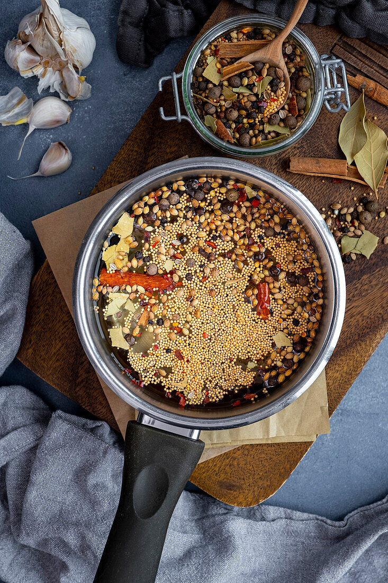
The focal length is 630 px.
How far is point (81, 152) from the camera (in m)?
0.453
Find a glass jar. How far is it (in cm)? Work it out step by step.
Position in the image: (313, 62)
Opposite edges: (161, 90), (346, 80)
Apparent size = √((346 - 161)² + (90 - 80)²) = 185 px
Real size ≈ 11.5 cm
Depth = focal length × real size / apparent size = 630 × 11.5 / 185 = 39.2 cm
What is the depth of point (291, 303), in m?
0.415
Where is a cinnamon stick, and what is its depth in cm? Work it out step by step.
Position in the image: (328, 169)
Opposite edges: (289, 162), (386, 179)
Apparent size = √((386 - 289)² + (179 - 162)²) = 98 px
Real size ≈ 6.2 cm
Depth = focal length × real size / apparent size = 630 × 6.2 / 98 = 39.9 cm
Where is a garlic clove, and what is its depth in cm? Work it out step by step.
Position in the image: (52, 161)
Opposite edges: (11, 179), (69, 150)
Apparent size = √((69 - 11)² + (179 - 150)²) = 65 px
Real size ≈ 4.6 cm
Depth = focal length × real size / apparent size = 630 × 4.6 / 65 = 44.6 cm
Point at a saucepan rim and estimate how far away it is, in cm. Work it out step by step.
Position in the image: (88, 315)
Opposite edges: (77, 321), (340, 261)
Apparent size = √((340 - 77)² + (321 - 261)²) = 270 px
Real size ≈ 16.2 cm
Depth = focal length × real size / apparent size = 630 × 16.2 / 270 = 37.8 cm
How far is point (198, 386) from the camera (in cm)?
41.8
